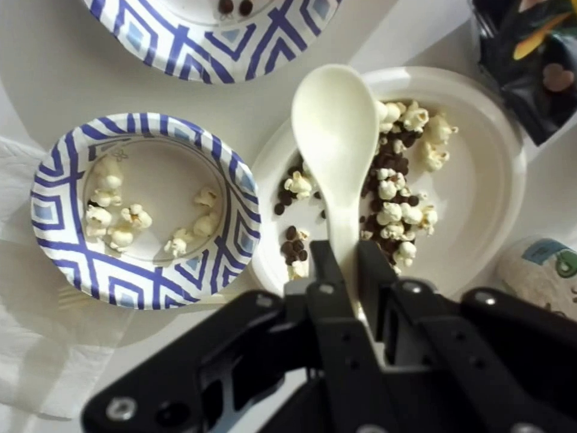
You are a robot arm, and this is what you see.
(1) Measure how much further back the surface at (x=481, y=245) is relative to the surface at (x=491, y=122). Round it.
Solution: Depth difference is 0.06 m.
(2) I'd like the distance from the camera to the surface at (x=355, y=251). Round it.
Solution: 0.17 m, roughly.
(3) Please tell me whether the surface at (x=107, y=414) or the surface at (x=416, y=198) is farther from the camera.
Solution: The surface at (x=416, y=198) is the farther one.
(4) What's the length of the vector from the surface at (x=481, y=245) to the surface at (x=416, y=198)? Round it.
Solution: approx 0.08 m
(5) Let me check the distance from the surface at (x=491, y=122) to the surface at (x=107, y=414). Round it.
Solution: Somewhere around 0.32 m.
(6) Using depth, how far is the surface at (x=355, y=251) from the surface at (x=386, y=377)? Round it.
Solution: Roughly 0.08 m in a straight line.
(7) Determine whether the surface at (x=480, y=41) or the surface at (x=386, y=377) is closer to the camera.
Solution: It looks like the surface at (x=386, y=377) is nearer.
